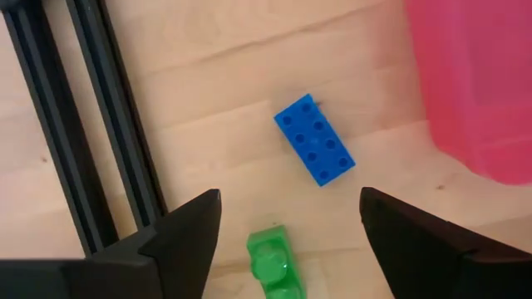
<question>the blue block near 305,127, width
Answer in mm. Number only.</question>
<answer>31</answer>
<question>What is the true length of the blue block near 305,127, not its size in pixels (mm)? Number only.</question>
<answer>63</answer>
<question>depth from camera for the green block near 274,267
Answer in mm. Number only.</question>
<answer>197</answer>
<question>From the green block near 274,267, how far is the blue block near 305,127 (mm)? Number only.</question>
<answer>105</answer>
